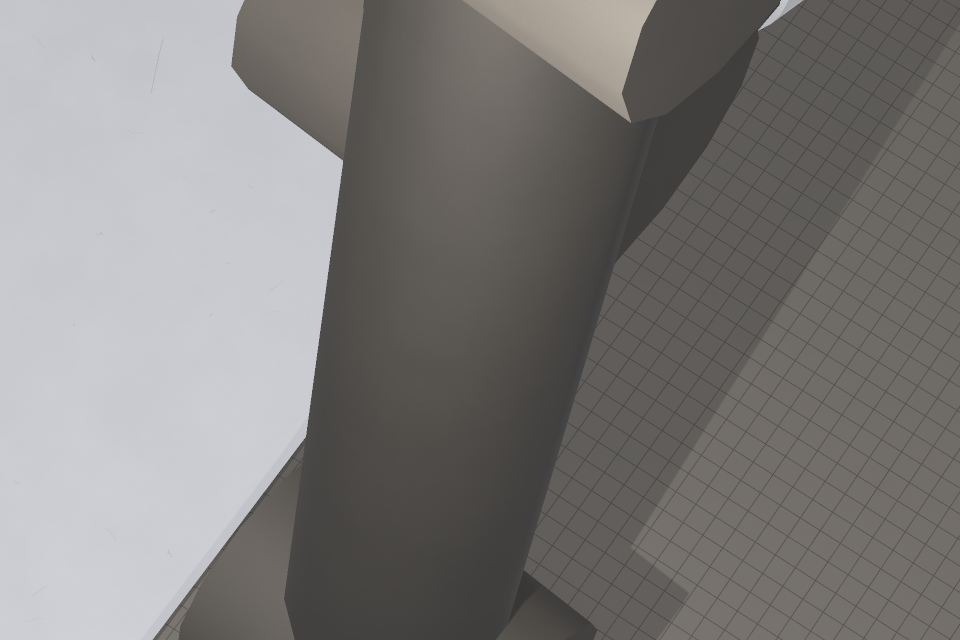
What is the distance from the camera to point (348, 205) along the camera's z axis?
684mm

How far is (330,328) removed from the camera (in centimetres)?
73.4

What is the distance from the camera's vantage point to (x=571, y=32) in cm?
54.5

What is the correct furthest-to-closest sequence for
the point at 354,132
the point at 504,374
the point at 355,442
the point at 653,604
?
the point at 653,604 → the point at 355,442 → the point at 504,374 → the point at 354,132

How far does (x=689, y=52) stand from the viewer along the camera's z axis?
56.9 centimetres

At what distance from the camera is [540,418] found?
0.739m

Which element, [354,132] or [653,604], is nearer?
[354,132]

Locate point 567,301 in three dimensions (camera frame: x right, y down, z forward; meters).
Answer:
(0.021, -0.004, 0.687)

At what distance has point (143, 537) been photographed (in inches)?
80.24

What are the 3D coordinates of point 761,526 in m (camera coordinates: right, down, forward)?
(0.106, 0.078, 1.103)

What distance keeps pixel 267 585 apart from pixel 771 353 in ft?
1.011

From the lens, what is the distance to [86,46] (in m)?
2.187

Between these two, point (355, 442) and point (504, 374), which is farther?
point (355, 442)

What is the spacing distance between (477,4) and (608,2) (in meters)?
0.045

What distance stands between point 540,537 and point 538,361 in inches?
15.76

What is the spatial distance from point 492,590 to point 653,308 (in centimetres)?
32.7

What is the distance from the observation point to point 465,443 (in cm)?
73.5

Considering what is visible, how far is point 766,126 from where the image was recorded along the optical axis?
1.169m

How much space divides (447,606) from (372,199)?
19.2cm

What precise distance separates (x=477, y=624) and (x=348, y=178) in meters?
0.209

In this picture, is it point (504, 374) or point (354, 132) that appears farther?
point (504, 374)

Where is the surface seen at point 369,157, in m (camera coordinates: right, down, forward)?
(-0.025, -0.036, 0.653)

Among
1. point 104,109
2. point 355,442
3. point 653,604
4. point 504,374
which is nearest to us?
point 504,374
